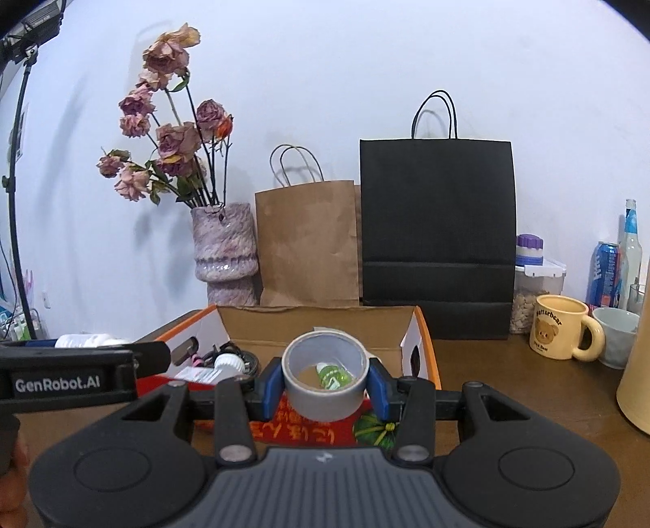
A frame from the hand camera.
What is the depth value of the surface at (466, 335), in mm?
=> 457 millimeters
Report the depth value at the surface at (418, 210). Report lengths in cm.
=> 43.9 centimeters
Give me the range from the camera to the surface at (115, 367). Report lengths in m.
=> 0.086 meters
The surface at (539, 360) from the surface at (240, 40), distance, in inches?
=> 35.1 inches
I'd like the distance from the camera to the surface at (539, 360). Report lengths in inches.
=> 14.1 inches
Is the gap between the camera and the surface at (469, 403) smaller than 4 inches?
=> yes
